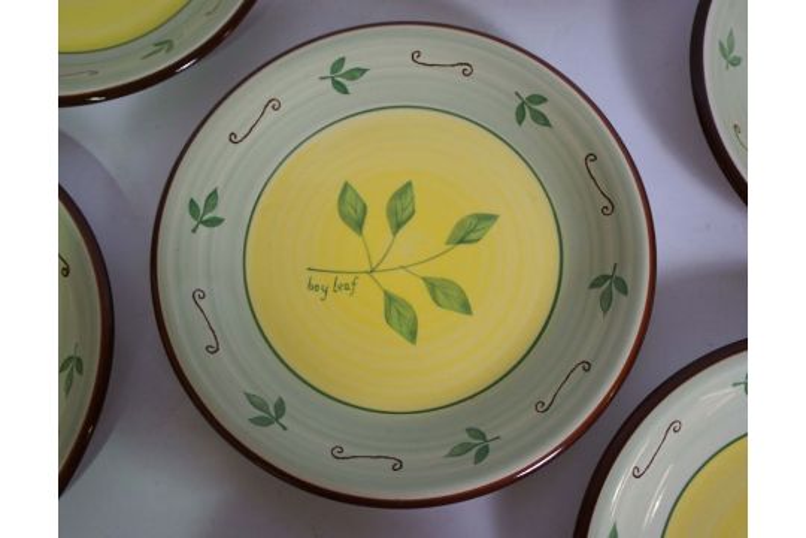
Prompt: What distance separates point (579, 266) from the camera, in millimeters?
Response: I'd estimate 569 millimeters.

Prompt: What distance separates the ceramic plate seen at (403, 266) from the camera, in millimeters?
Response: I'd estimate 584 millimeters.

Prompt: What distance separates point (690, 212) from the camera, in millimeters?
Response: I'd estimate 597 millimeters.

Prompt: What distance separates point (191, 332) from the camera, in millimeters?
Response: I'd estimate 559 millimeters.

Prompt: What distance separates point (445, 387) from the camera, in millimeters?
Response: I'd estimate 567 millimeters.

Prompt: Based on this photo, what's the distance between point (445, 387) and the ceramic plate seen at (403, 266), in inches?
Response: My estimate is 3 inches.

